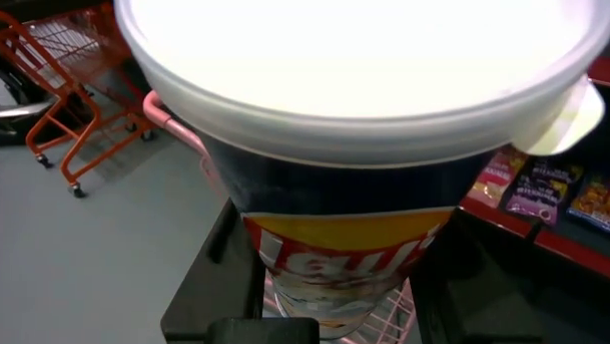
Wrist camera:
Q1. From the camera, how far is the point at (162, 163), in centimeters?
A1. The depth is 178.9 centimeters.

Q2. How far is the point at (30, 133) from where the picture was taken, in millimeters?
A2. That's 1803 millimeters.

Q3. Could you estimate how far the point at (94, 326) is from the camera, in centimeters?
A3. Approximately 120.9 centimeters.

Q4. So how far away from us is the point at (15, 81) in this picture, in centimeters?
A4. The depth is 189.5 centimeters.

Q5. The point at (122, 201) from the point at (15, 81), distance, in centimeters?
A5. Straight line: 103.6 centimeters.

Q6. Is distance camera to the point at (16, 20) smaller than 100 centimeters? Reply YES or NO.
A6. NO

